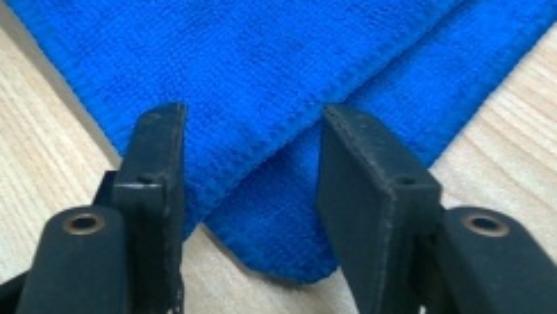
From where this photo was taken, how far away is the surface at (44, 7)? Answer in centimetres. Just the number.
13.2
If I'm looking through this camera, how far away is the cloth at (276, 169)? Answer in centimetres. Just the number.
11.1
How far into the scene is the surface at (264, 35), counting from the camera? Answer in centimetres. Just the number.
13.4
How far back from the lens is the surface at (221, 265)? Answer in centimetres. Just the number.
12.1
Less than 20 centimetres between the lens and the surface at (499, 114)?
Yep
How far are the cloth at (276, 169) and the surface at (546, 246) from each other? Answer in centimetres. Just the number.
6.6
